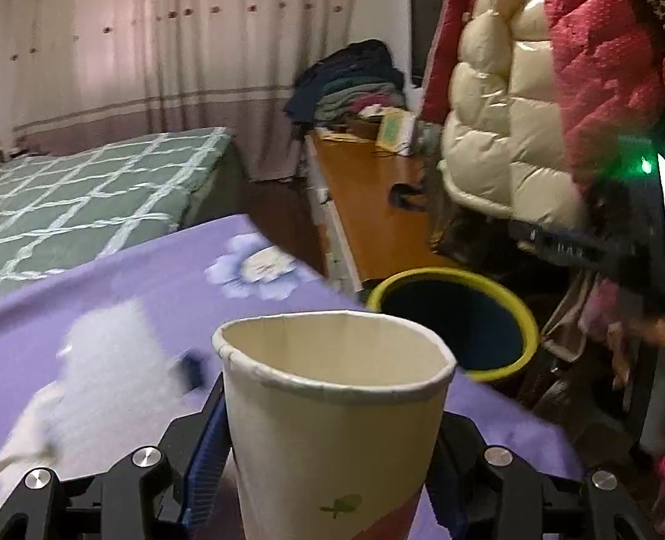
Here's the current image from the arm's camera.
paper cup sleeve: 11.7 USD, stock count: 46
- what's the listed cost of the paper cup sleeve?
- The paper cup sleeve costs 11.7 USD.
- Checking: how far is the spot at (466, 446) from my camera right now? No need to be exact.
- About 0.08 m
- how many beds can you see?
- Just one
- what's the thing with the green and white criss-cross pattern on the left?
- A bed cover
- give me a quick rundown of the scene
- A gripper is holding a pale paper cup over a table with a purple flowered cloth. Behind it is a bedroom with a green and white covered bed, long curtains and a pile of folded clothes on a wooden surface. Puffy cream and red jackets hang on the right, near a dark round container with a yellow rim.
